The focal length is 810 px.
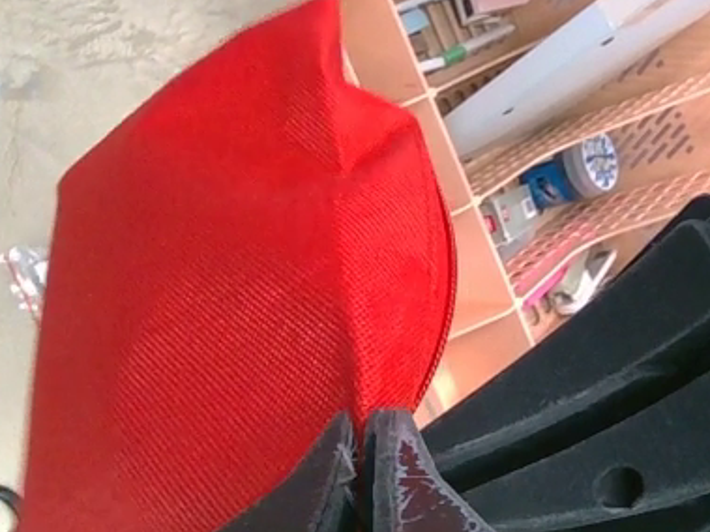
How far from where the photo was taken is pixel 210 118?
228 millimetres

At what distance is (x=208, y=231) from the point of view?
0.207m

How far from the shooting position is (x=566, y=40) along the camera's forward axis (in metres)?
0.485

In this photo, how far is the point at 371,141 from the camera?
8.16 inches

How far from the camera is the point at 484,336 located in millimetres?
592

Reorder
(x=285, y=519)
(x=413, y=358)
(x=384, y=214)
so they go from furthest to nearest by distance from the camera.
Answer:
(x=384, y=214) > (x=413, y=358) > (x=285, y=519)

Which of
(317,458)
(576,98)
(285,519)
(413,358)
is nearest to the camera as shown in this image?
(285,519)

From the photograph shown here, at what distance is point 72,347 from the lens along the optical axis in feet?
0.692

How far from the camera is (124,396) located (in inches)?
7.69

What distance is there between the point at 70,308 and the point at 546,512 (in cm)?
13.4

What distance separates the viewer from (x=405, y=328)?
0.568ft

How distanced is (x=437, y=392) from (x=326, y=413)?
18.27 inches

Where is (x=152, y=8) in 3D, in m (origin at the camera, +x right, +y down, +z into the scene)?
(-0.125, -0.161, 0.519)

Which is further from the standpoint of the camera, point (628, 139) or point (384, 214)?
point (628, 139)

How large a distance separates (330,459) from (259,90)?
0.132 m

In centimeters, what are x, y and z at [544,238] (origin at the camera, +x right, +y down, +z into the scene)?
(16.7, -2.4, 69.7)

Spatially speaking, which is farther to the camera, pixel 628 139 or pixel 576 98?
pixel 628 139

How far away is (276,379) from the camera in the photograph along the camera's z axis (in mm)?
174

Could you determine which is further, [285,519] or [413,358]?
[413,358]

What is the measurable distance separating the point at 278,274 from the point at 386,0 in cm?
38.7

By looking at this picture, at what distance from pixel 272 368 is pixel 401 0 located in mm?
533

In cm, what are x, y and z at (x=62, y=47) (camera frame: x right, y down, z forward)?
(-16.5, -12.4, 47.4)

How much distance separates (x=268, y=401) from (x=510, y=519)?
56mm
